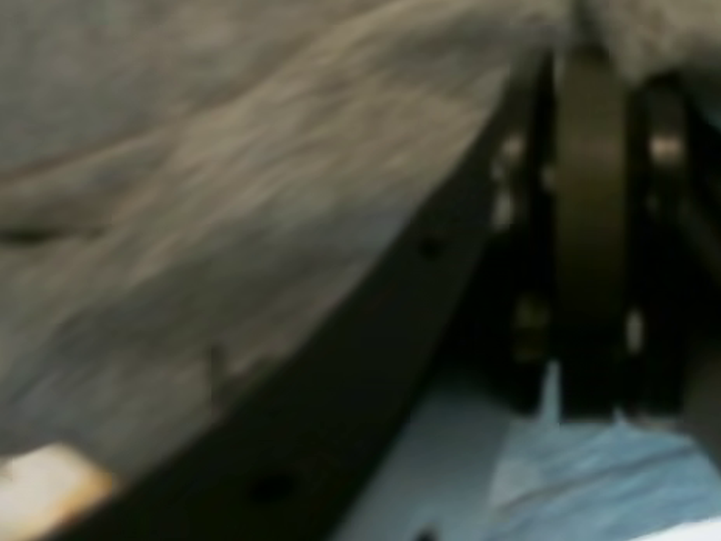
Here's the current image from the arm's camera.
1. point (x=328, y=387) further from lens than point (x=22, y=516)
No
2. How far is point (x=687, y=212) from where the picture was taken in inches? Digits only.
3.3
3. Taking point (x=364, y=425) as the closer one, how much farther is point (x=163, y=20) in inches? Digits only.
3.6
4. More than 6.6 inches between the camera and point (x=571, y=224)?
No
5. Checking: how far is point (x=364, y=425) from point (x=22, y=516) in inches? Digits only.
7.0
